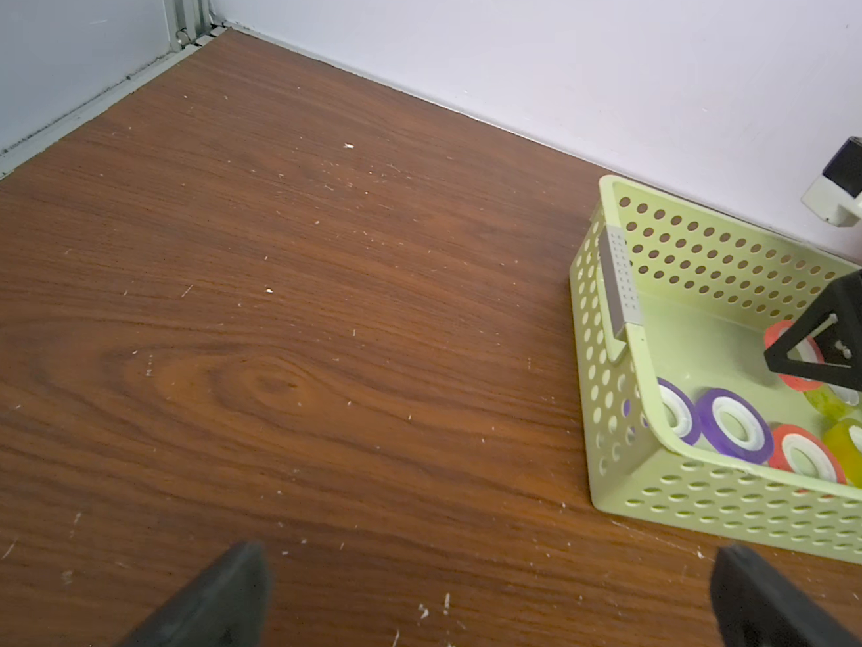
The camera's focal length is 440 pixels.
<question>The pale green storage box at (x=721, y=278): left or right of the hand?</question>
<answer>Right, that's it.</answer>
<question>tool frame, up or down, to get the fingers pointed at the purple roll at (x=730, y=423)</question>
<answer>Go down.</answer>
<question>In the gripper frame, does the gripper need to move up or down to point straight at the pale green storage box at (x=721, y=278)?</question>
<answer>Go down.</answer>
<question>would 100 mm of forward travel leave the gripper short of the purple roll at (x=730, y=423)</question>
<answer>yes</answer>
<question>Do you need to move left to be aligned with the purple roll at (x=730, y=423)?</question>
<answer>no</answer>
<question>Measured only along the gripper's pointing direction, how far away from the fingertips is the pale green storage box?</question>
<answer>286 mm from the fingertips.</answer>
